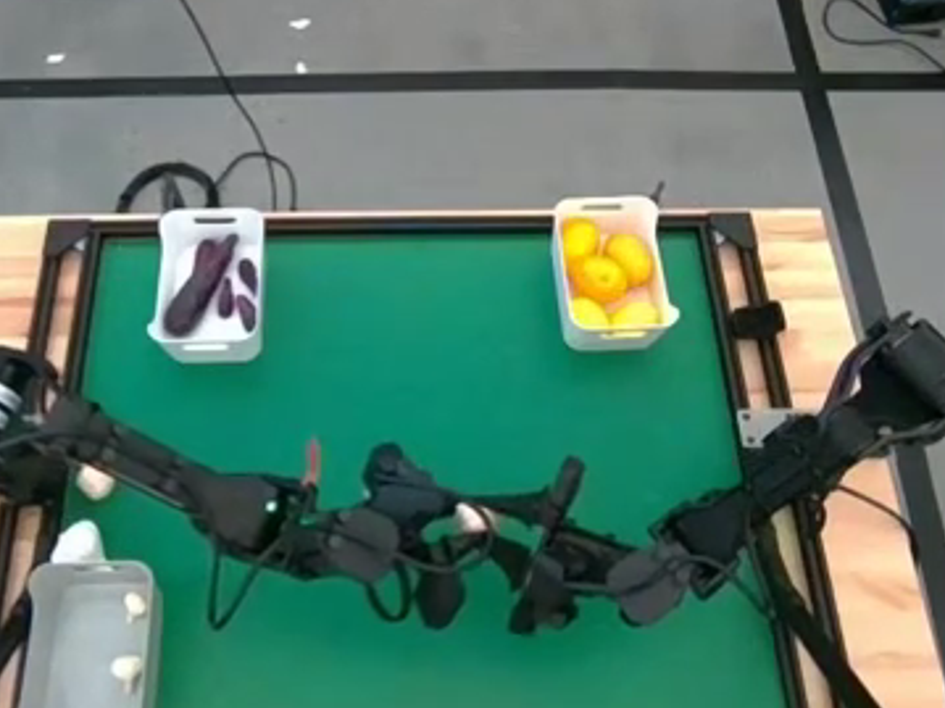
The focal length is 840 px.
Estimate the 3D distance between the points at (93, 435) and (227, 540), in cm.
15.0
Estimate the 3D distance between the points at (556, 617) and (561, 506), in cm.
10.1
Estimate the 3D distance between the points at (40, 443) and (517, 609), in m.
0.477
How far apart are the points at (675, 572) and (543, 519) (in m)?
0.139
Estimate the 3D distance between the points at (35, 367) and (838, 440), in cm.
65.7
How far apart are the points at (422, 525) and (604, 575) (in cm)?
18.3
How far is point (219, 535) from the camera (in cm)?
72.5
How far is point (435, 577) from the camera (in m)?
0.769
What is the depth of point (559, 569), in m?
0.761
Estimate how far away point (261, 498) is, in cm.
74.9
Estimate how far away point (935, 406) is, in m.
0.668
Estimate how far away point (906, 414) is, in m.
0.706
